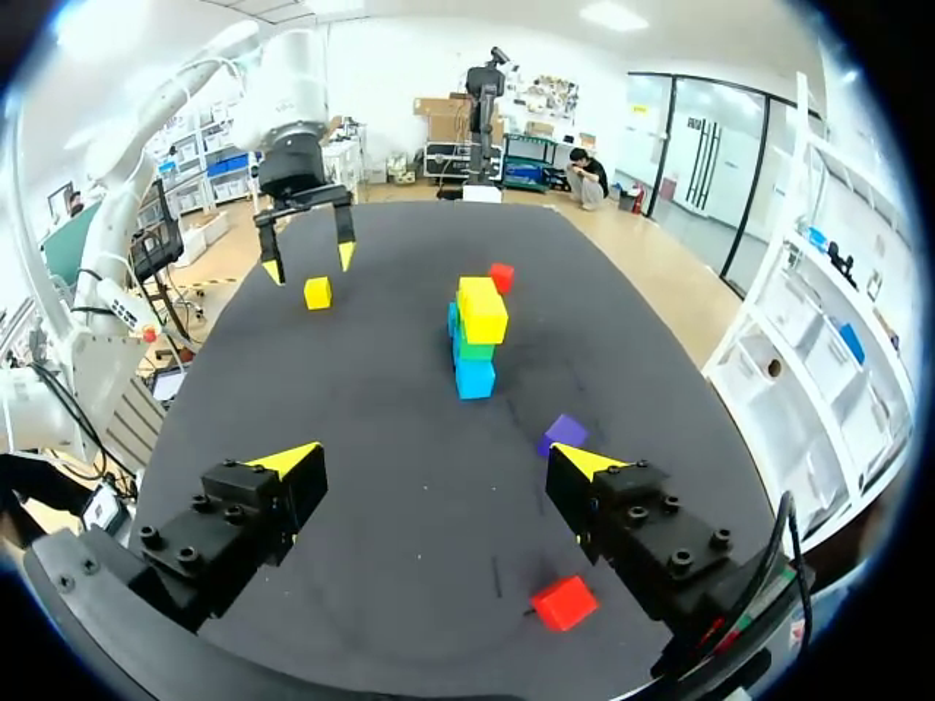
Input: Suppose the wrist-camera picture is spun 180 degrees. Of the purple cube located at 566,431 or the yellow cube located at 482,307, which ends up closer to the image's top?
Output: the purple cube
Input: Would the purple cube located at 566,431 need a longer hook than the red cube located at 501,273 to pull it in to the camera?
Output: no
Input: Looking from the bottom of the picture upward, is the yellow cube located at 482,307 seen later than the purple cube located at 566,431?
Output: yes
